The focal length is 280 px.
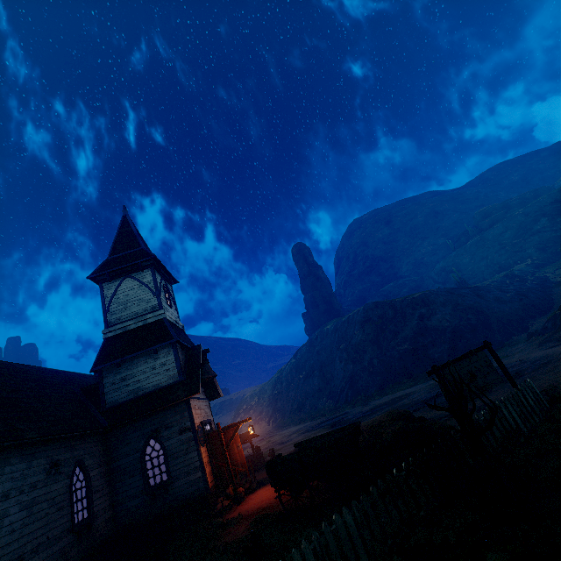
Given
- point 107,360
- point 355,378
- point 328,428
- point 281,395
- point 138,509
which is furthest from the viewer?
point 281,395

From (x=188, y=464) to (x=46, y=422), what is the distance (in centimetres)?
587

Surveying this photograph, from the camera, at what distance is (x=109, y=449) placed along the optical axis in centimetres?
1295

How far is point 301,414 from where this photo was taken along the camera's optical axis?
148 ft

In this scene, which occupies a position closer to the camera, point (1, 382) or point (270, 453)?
point (1, 382)

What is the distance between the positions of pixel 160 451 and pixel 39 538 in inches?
315

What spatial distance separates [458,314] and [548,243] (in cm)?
3059

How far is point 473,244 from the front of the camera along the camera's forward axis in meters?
63.2

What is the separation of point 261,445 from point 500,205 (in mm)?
72324

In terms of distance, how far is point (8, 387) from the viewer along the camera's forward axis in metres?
11.8

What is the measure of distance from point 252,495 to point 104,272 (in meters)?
14.3

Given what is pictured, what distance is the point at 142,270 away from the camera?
16969mm

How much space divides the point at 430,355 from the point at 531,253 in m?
35.3

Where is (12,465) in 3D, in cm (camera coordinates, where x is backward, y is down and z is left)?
(-853, 564, 814)

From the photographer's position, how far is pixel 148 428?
43.5ft

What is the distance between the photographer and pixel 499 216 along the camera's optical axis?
6188cm

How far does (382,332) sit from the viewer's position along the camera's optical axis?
40656mm

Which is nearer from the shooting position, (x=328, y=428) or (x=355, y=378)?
(x=328, y=428)

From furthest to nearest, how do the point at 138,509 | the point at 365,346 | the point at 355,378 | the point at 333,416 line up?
the point at 365,346 > the point at 355,378 > the point at 333,416 > the point at 138,509

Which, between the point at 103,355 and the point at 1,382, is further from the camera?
the point at 103,355

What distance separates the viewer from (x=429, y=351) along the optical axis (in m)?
33.0

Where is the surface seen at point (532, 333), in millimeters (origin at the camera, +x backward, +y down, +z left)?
(-25922, 4901, -23289)

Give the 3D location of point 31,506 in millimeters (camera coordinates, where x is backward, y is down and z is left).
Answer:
(-8656, 6966, 7669)
